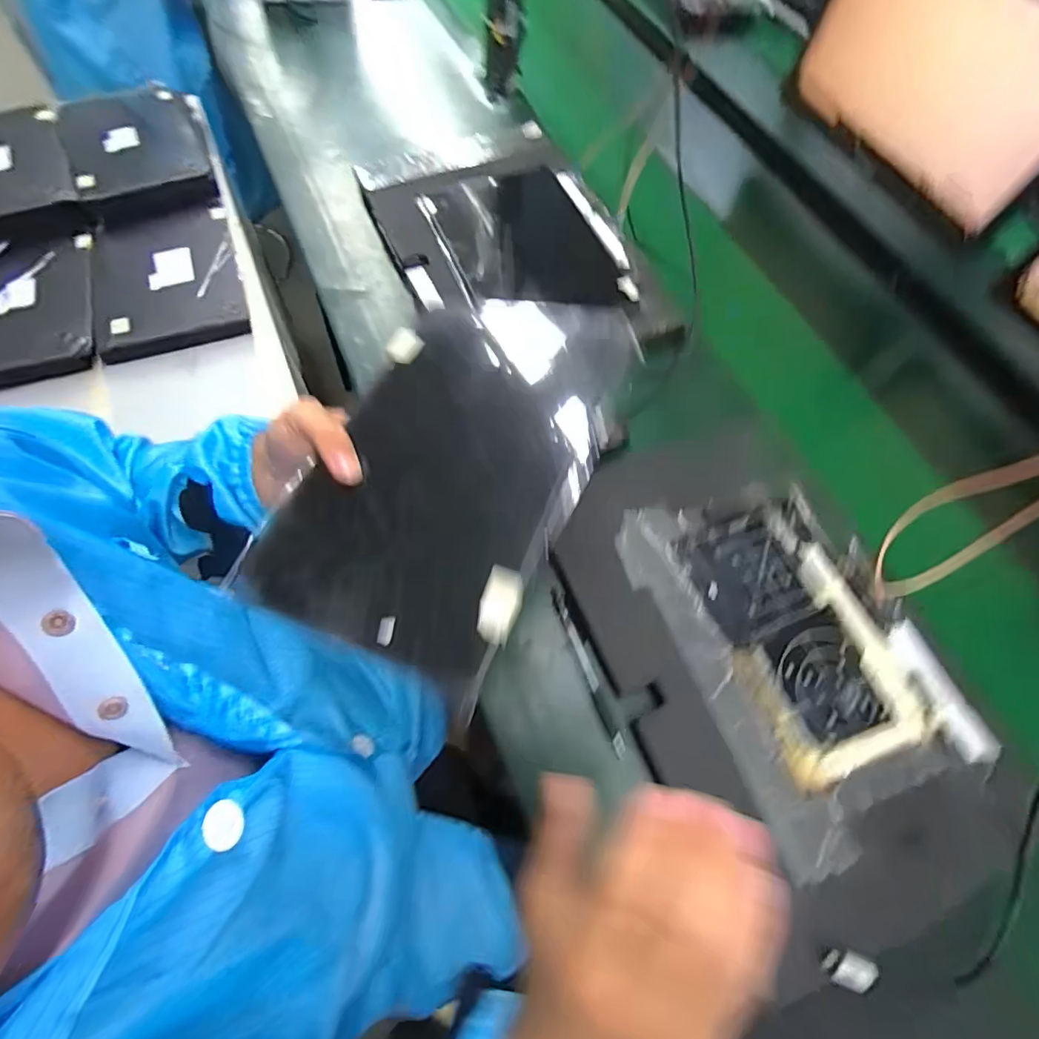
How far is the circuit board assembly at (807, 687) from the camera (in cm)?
40.9
